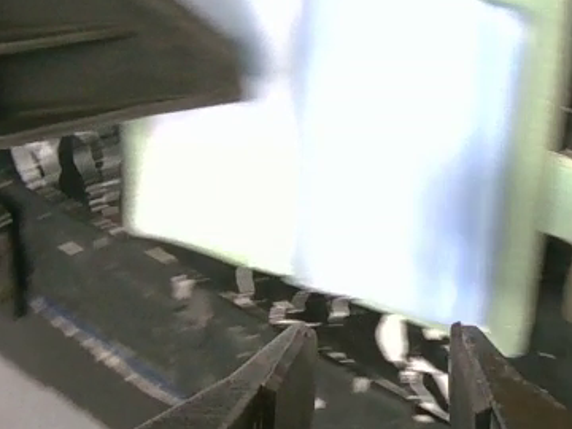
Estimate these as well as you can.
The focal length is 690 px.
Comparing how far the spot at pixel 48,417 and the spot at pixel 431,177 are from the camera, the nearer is the spot at pixel 431,177.
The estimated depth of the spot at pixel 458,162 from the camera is 18.8 cm.
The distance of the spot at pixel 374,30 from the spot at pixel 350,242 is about 6.5 cm.
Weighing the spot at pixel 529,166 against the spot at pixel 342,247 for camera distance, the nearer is the spot at pixel 529,166.
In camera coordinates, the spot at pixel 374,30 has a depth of 19.5 cm.
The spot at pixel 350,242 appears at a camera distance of 22.0 cm.
